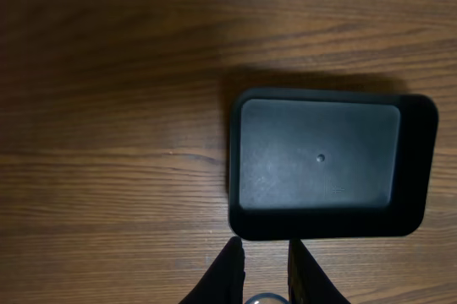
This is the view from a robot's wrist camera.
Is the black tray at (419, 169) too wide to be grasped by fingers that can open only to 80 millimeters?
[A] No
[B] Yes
[B]

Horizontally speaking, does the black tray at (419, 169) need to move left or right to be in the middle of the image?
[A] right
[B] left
[B]

